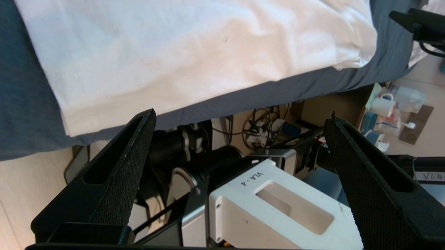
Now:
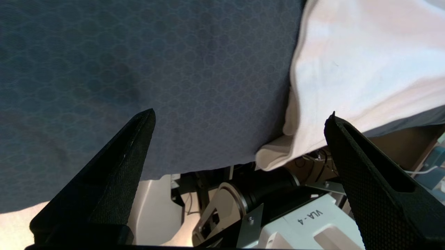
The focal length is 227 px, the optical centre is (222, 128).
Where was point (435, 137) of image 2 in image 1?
[363, 104]
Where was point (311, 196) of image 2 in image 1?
[252, 162]
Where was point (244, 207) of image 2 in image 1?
[195, 184]
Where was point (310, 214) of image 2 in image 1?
[252, 176]
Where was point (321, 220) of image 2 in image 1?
[262, 179]
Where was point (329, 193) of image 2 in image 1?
[269, 158]
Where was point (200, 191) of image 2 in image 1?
[162, 189]
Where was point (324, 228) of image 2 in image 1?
[265, 185]
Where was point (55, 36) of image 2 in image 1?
out of view
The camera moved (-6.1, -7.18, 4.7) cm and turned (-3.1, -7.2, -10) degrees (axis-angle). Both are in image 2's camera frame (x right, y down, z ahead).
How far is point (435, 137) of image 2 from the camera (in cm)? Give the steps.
Match in image 1: (363, 104)
Lens distortion: small
Without the rotation = (363, 104) rotated by (3.1, 7.2, 10) degrees = (410, 119)
Shift in x = 410 - 435 = -25 px
Pixels from centre = 410 - 222 = 188 px
Depth = (focal length * move right - pixels from centre * move ahead) / shift = (227 * (-6.1) - 188 * 4.7) / (-25) = (-1384.7 - 883.6) / (-25) = -2268.3 / (-25) = 90.7 cm
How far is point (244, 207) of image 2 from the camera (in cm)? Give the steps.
Match in image 1: (195, 184)
Lens distortion: small
Without the rotation = (195, 184) rotated by (3.1, 7.2, 10) degrees = (216, 168)
Shift in y = 168 - 207 = -39 px
Pixels from centre = 168 - 128 = 40 px
Depth = (focal length * move down - pixels from centre * move ahead) / shift = (227 * (-7.18) - 40 * 4.7) / (-39) = (-1629.86 - 188) / (-39) = -1817.86 / (-39) = 46.6 cm
